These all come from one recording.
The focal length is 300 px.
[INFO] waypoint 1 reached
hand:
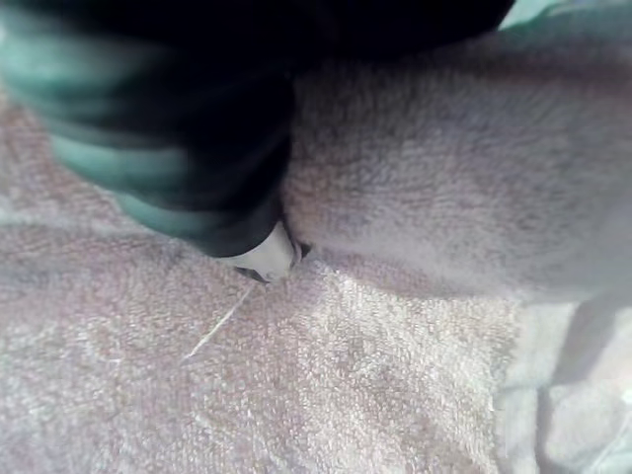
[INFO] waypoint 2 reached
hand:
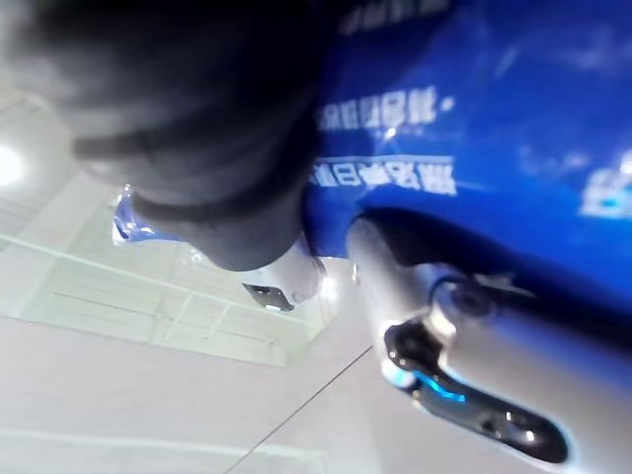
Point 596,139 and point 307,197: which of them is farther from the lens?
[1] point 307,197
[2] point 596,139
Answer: 1
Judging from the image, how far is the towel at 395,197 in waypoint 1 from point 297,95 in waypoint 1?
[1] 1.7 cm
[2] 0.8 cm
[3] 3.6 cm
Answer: 3
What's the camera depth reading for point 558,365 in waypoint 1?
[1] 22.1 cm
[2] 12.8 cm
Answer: 2
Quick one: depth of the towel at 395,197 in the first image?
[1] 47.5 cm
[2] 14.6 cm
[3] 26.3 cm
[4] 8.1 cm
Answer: 4
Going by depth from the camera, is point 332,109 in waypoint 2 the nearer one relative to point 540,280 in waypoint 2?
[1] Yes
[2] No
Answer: 2
